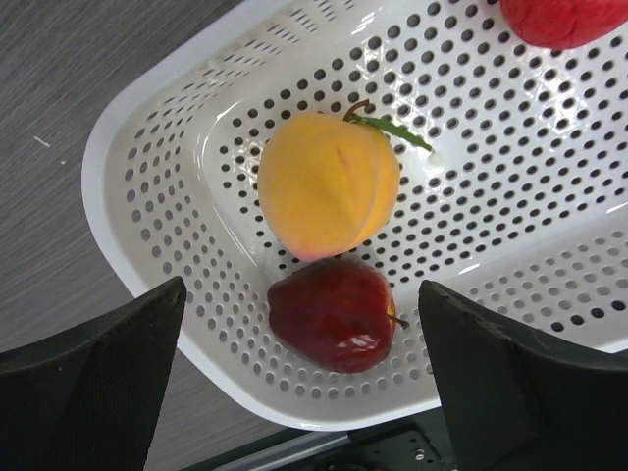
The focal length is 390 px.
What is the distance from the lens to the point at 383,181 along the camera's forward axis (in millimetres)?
195

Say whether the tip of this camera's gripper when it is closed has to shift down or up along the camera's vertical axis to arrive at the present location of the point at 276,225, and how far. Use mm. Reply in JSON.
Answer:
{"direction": "up", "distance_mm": 25}

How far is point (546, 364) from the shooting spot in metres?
0.072

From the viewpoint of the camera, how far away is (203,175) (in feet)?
0.853

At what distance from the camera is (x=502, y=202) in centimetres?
26.2

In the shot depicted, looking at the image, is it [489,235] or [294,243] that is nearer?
[294,243]

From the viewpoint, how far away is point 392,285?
30.3 centimetres

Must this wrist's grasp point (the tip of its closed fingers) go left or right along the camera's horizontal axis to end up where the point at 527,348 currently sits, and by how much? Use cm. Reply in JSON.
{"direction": "right", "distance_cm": 4.8}

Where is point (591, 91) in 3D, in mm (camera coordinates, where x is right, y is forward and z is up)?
(165, 227, 87)

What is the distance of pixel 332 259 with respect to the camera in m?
0.261

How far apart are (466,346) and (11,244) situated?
0.339 meters

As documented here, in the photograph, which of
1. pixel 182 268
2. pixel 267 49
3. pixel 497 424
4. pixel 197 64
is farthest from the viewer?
pixel 182 268

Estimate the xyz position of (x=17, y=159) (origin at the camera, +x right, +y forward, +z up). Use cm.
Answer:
(-20.6, 26.3, 5.4)

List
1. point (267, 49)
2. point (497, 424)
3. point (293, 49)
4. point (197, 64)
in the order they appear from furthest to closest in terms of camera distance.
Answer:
1. point (293, 49)
2. point (267, 49)
3. point (197, 64)
4. point (497, 424)

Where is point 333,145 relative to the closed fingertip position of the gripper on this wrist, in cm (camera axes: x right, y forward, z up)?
(1.2, 3.8, 6.3)

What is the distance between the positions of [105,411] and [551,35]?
22.1cm

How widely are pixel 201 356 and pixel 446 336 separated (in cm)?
15.9

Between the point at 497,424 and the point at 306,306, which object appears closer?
the point at 497,424

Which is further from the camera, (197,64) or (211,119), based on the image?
(211,119)

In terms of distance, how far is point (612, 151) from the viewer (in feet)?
0.797

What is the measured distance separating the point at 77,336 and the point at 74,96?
212 millimetres

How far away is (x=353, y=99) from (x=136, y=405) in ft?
0.656

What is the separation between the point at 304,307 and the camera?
0.240m

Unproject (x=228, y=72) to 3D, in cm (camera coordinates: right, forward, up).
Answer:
(-4.3, 18.9, 8.2)

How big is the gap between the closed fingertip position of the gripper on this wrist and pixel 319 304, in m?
0.090

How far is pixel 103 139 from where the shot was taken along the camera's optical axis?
16.8 cm

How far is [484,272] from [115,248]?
0.803 ft
